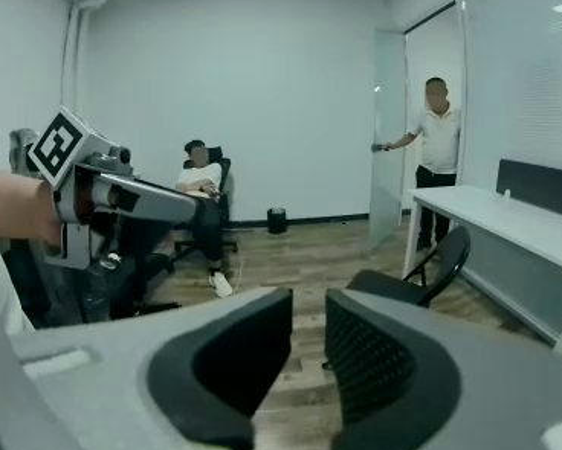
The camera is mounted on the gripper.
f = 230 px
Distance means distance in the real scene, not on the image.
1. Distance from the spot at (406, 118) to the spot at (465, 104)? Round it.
approx. 0.9m
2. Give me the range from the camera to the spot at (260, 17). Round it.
approx. 1.9m
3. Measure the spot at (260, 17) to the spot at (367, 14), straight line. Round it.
approx. 1.3m
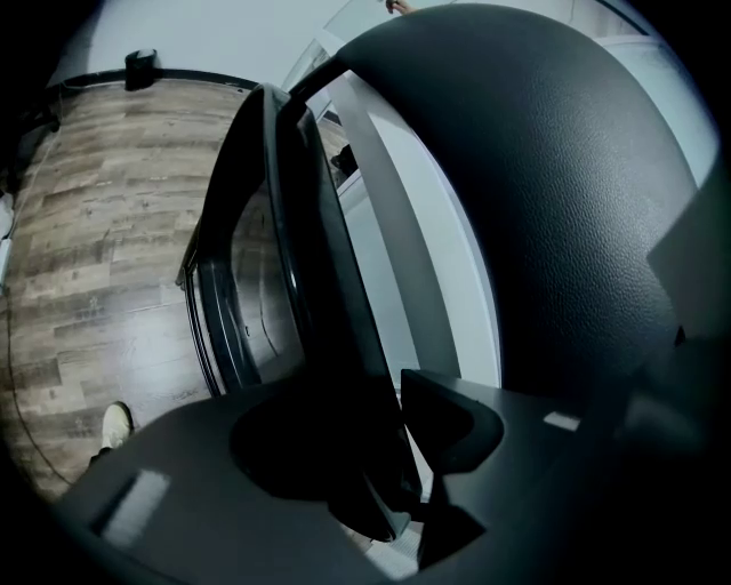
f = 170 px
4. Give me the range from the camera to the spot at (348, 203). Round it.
approx. 0.9m
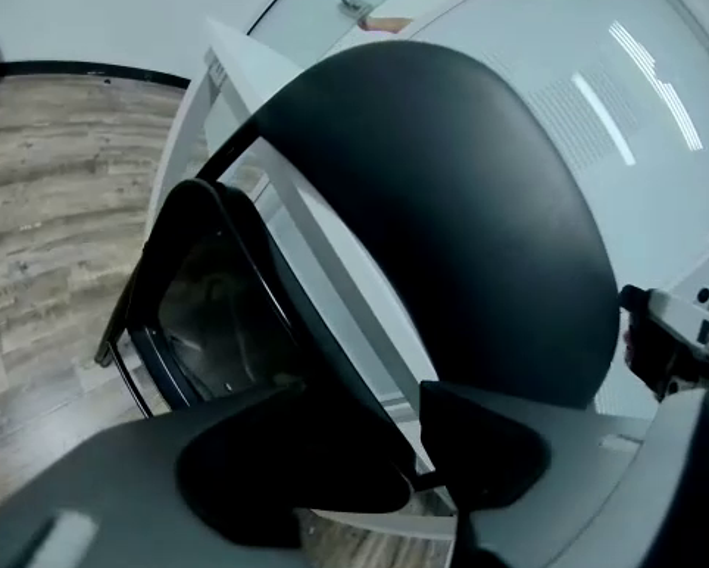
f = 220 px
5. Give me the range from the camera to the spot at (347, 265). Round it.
approx. 0.2m
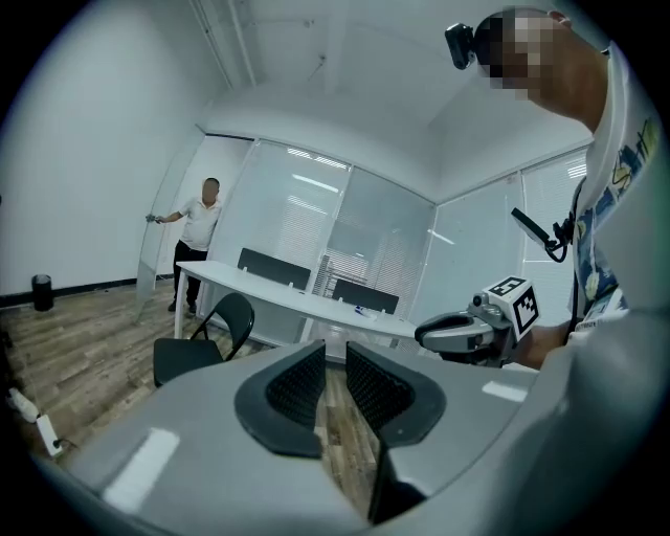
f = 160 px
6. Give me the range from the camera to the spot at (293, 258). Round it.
approx. 1.6m
